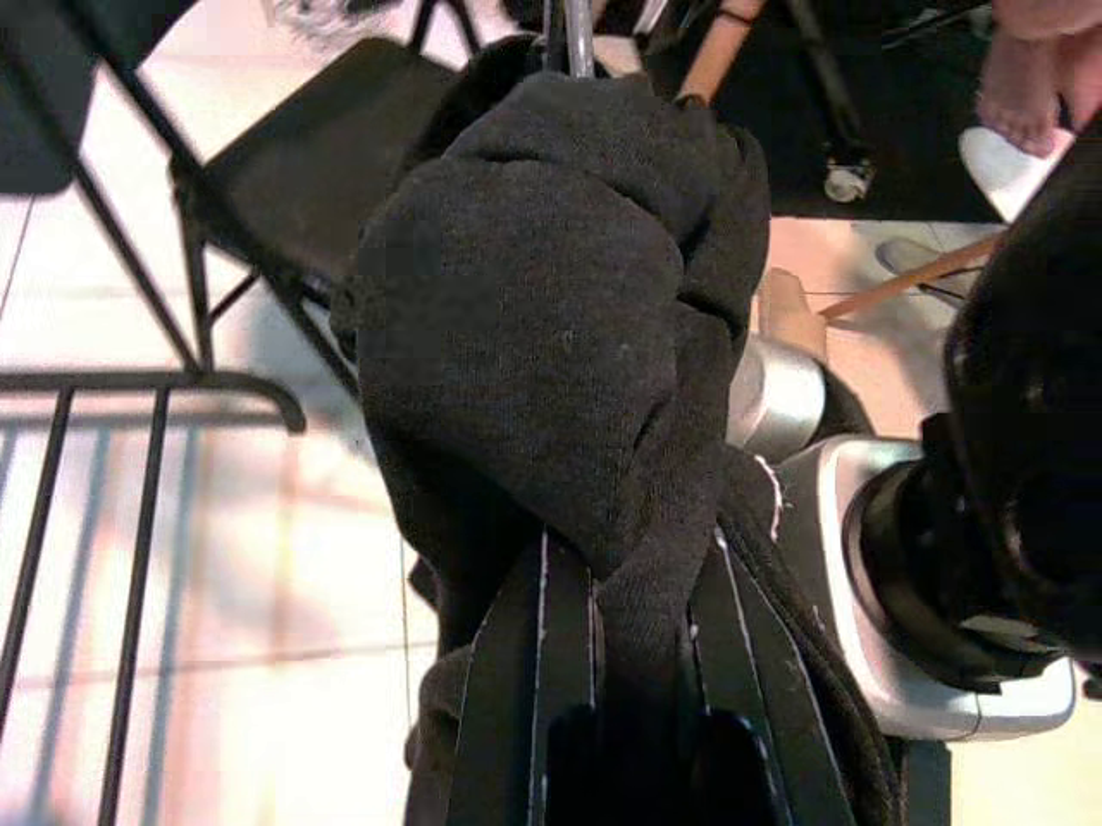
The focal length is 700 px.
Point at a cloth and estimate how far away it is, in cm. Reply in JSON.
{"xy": [544, 300], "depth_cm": 8.7}
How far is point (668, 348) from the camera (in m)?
0.09
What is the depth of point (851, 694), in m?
0.09
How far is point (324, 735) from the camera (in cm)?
80.4
